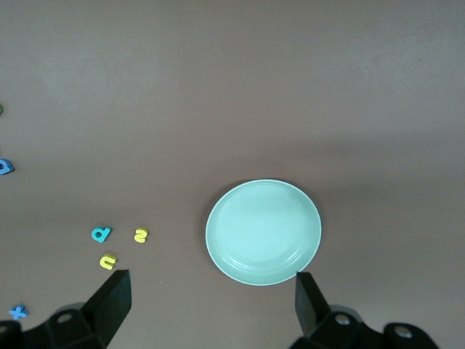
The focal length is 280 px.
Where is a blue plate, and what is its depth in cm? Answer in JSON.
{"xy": [264, 232], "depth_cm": 49.9}
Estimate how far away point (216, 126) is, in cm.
45.4
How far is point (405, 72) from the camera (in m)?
0.44
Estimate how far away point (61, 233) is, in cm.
49.1
